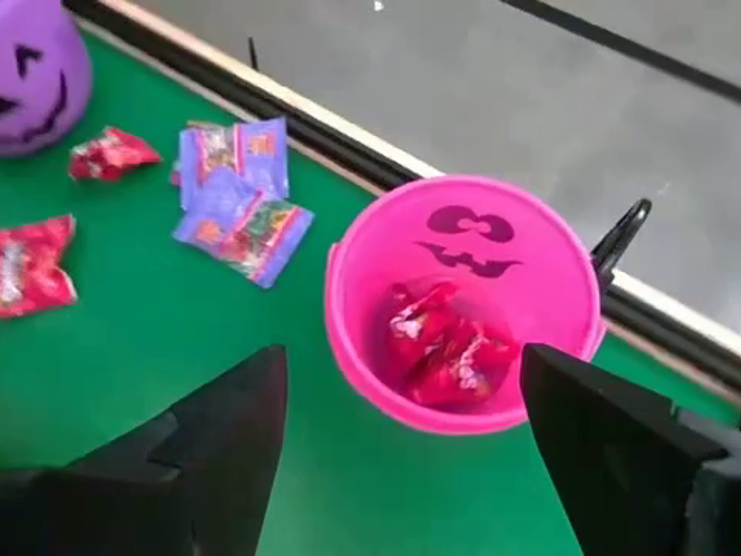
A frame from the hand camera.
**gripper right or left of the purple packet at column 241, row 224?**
Right.

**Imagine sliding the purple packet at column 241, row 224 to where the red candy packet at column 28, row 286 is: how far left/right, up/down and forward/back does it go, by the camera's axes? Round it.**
7 inches left, 2 inches down and 1 inch back.

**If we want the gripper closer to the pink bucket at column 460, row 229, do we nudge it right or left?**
Right.

